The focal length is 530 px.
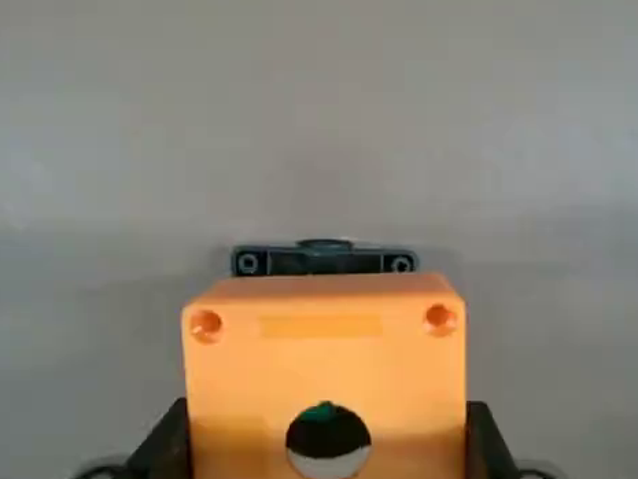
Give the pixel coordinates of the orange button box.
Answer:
(325, 415)

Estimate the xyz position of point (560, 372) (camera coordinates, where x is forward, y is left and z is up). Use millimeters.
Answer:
(227, -107, -59)

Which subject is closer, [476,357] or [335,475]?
[335,475]

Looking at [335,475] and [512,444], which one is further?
[512,444]

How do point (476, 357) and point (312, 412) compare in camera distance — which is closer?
point (312, 412)

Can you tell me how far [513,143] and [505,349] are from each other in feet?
0.293

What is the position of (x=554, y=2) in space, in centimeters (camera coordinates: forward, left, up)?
(21.9, -10.0, 10.1)

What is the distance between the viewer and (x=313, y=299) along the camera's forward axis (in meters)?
0.132

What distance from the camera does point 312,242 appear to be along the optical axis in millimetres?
222

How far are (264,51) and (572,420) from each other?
0.685ft

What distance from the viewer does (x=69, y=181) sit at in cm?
22.5

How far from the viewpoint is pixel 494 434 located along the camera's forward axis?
0.119 metres

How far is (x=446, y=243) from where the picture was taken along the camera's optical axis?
0.737 feet

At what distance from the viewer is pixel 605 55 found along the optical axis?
220 millimetres

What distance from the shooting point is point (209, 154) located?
0.224 meters

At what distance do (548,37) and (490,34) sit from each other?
0.083 feet

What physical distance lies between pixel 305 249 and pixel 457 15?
117 millimetres

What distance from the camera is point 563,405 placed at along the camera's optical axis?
0.228 m
